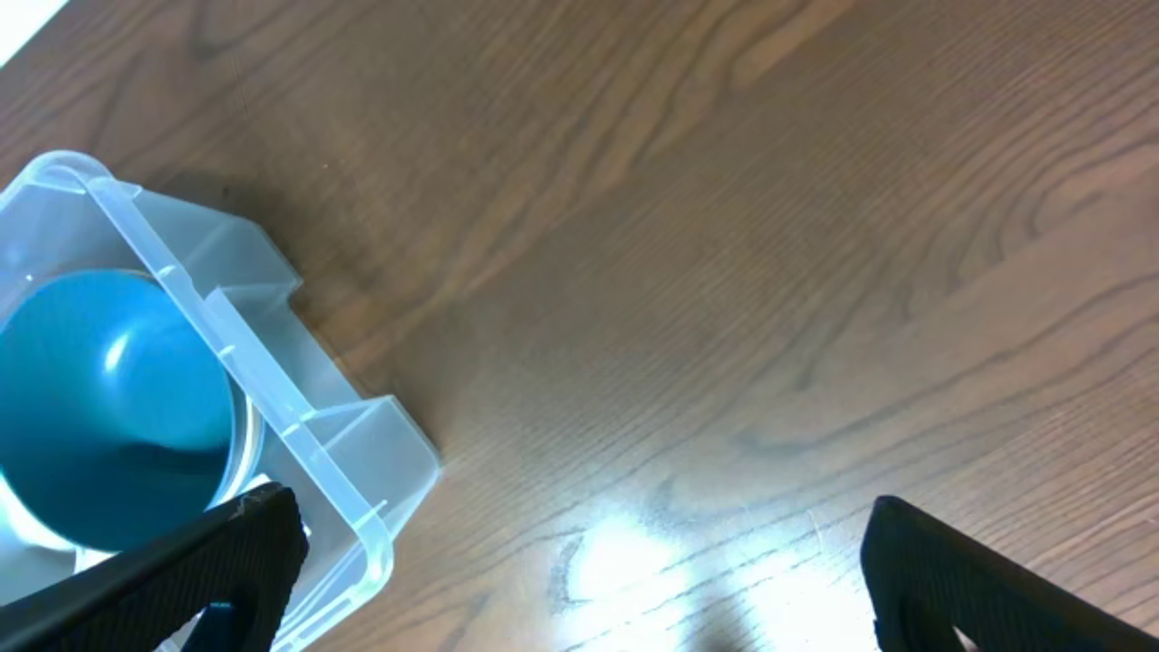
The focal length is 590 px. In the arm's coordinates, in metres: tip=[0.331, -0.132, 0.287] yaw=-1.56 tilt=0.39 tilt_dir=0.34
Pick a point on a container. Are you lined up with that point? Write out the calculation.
Container: pixel (344, 450)
Spot straight below the gripper: (638, 351)
Gap right in the picture ≈ -0.148 m
Gap up in the picture ≈ -0.043 m
Picture right, in the arm's axes = (cos(yaw), sin(yaw)) = (cos(-1.56), sin(-1.56)) = (0.011, -1.000)
Picture up, in the arm's axes = (-sin(yaw), cos(yaw)) = (1.000, 0.011)
Move = gap right * picture right + gap up * picture up = -0.148 * (0.011, -1.000) + (-0.043) * (1.000, 0.011) = (-0.045, 0.148) m
Target = tip + move = (0.331, -0.132) + (-0.045, 0.148) = (0.286, 0.016) m
Length of the move = sqrt((-0.045)^2 + 0.148^2) = 0.155 m
Lined up (within 0.02 m)? 0.155 >= 0.02, so no
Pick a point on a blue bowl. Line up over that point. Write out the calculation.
Blue bowl: pixel (114, 381)
Spot straight below the gripper: (638, 351)
Gap right in the picture ≈ -0.354 m
Gap up in the picture ≈ -0.022 m
Picture right, in the arm's axes = (cos(yaw), sin(yaw)) = (cos(-1.56), sin(-1.56)) = (0.011, -1.000)
Picture up, in the arm's axes = (-sin(yaw), cos(yaw)) = (1.000, 0.011)
Move = gap right * picture right + gap up * picture up = -0.354 * (0.011, -1.000) + (-0.022) * (1.000, 0.011) = (-0.026, 0.354) m
Target = tip + move = (0.331, -0.132) + (-0.026, 0.354) = (0.305, 0.222) m
Length of the move = sqrt((-0.026)^2 + 0.354^2) = 0.355 m
Lined up before the move (within 0.02 m)? 0.355 >= 0.02, so no
